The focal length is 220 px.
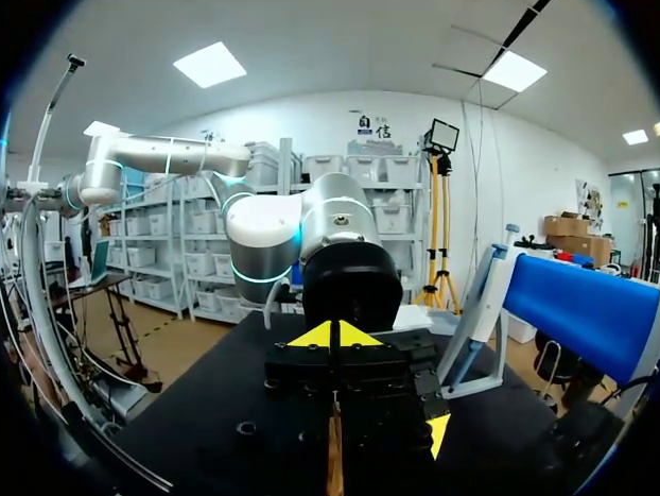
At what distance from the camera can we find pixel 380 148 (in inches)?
86.06

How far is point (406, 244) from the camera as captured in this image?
2.245 metres

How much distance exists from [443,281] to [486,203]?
119.7cm

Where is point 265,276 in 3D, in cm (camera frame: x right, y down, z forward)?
(-9.1, 4.1, 30.7)

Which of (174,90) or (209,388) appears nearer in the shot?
(209,388)

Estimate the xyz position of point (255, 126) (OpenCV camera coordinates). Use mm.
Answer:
(-915, -1450, 2313)

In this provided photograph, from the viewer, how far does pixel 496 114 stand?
77.24 inches

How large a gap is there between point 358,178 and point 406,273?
3.642 ft

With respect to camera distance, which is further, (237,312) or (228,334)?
(237,312)

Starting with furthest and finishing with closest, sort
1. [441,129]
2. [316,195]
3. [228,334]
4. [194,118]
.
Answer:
[194,118] > [441,129] > [228,334] > [316,195]

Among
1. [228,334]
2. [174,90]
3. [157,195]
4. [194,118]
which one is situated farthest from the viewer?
[194,118]

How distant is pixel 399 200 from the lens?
157.2 centimetres

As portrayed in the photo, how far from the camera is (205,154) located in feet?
1.614

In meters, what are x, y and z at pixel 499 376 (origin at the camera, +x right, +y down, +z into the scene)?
(0.311, 0.243, 0.274)

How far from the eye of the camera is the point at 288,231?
0.926 ft

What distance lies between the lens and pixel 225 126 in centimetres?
235.0

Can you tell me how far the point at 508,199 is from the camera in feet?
6.837

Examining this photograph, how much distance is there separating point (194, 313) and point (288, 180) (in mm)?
1776

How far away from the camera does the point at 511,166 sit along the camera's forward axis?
6.650 ft

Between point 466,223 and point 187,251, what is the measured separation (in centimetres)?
309.0

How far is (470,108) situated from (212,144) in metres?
2.967

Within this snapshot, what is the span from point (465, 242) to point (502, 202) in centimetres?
76.7

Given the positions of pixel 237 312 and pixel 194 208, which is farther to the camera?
pixel 194 208
